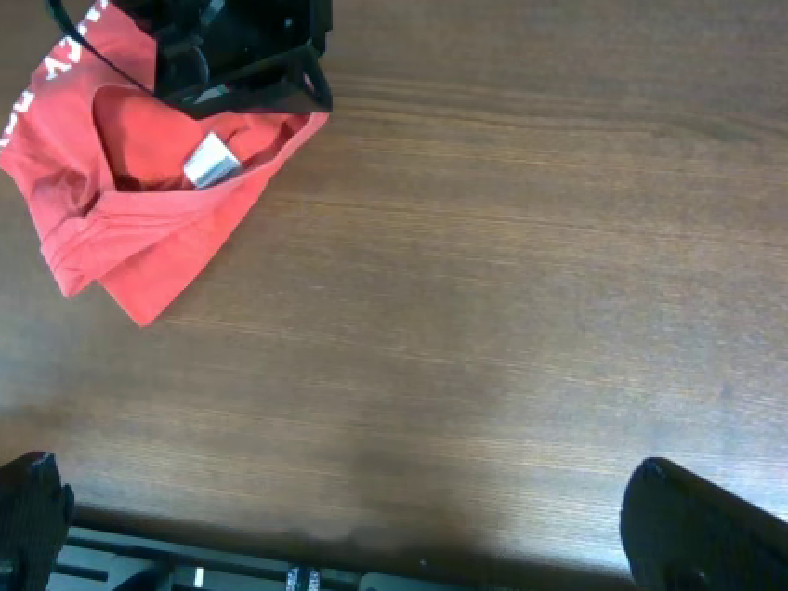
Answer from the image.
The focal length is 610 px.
Operator: Which side would I find the red fabric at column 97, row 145 on relative to my fingers, left or right?
Robot: left
Operator: In the approach direction, what's the distance between the fingertips and the red fabric, in cm? Number only.
Robot: 35.2
